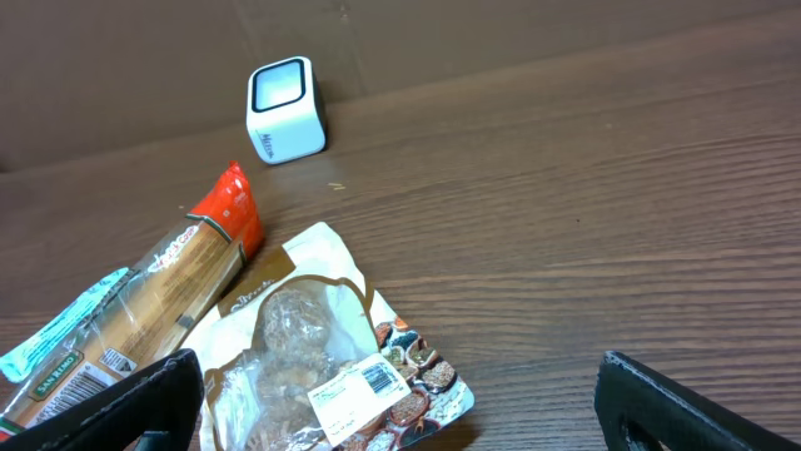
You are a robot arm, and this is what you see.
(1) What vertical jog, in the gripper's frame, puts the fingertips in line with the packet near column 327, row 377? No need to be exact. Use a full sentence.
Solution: For the arm to point straight at the packet near column 327, row 377, its up/down shift in the gripper's own frame is 11cm down.
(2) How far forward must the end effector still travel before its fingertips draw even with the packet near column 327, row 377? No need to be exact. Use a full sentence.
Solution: Counting only the direction the gripper points, the packet near column 327, row 377 is ahead of the jaw tips by 11cm.
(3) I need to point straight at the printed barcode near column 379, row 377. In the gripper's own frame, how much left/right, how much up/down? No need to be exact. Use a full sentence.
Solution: Aligning the claw with the printed barcode near column 379, row 377 in the gripper's frame takes 1cm to the left and 10cm down.
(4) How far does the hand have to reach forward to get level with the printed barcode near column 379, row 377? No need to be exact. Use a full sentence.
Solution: The approach-axis offset between the TCP and the printed barcode near column 379, row 377 is 10cm.
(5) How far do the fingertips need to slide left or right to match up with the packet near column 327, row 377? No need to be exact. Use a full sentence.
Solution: The side offset from the fingertips to the packet near column 327, row 377 works out to 4cm to the left.
